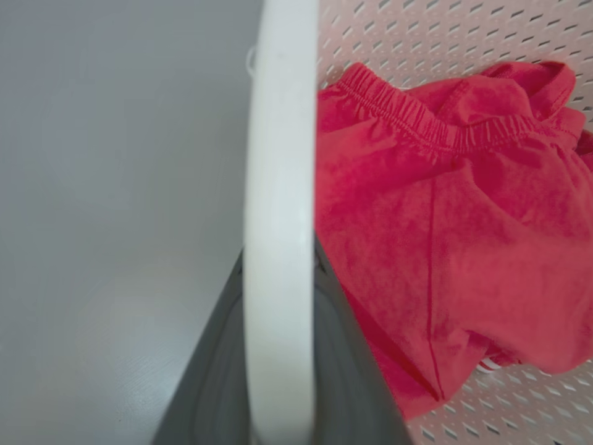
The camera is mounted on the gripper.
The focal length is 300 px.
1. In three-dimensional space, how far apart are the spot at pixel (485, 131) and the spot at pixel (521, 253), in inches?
About 2.5 in.
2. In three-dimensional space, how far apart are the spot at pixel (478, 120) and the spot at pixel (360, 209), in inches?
About 3.0 in.
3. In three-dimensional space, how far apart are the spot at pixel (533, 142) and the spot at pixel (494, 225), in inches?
About 1.9 in.
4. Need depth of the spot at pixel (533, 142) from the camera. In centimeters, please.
About 14.3 cm.
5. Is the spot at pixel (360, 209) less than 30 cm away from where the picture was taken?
Yep.
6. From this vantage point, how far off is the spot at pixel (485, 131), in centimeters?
About 15.1 cm.
